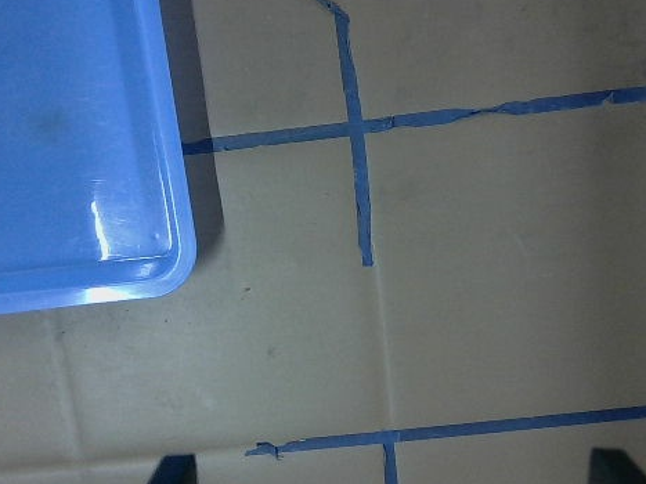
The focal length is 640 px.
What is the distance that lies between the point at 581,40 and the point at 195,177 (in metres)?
0.288

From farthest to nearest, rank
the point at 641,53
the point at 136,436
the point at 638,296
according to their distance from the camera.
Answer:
1. the point at 136,436
2. the point at 638,296
3. the point at 641,53

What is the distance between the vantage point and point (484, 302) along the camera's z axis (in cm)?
47.4

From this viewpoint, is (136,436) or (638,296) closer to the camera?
(638,296)

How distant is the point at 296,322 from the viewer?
48.5 cm

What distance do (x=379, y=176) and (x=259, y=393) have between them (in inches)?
7.54

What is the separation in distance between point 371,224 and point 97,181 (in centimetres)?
20.2

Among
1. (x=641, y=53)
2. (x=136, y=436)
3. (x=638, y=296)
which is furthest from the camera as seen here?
(x=136, y=436)

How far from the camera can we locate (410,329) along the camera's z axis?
0.482 metres

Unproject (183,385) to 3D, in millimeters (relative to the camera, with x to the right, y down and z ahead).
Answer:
(-108, 111, 501)

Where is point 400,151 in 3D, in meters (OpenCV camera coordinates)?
(0.055, -0.065, 0.455)

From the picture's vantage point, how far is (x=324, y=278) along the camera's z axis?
477mm

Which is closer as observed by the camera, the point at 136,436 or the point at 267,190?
the point at 267,190

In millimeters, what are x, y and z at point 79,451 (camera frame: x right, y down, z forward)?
(-193, 166, 518)

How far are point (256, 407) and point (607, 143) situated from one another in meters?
0.327

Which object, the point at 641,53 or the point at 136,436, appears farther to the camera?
the point at 136,436

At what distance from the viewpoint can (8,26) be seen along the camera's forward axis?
0.452m

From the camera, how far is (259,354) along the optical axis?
19.38 inches

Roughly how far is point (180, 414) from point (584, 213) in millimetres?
342

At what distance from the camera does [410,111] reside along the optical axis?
44.9cm

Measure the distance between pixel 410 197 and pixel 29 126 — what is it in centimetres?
27.8

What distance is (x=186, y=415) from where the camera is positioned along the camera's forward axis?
0.506 metres

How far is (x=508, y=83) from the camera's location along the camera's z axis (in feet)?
1.446
